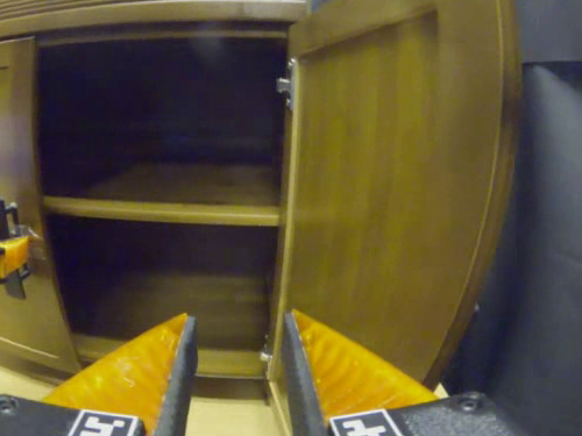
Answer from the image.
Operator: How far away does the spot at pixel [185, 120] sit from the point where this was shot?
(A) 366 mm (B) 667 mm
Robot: (B) 667 mm
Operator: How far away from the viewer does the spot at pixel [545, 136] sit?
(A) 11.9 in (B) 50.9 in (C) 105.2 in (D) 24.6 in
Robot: (D) 24.6 in
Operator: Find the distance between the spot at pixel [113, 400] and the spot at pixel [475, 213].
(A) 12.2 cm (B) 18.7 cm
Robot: (A) 12.2 cm
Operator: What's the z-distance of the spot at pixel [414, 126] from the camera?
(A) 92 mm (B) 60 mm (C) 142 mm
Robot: (C) 142 mm
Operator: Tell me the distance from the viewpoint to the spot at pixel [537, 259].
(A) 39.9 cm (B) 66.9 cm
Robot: (B) 66.9 cm
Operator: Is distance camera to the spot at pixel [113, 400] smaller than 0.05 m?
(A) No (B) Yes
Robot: (A) No
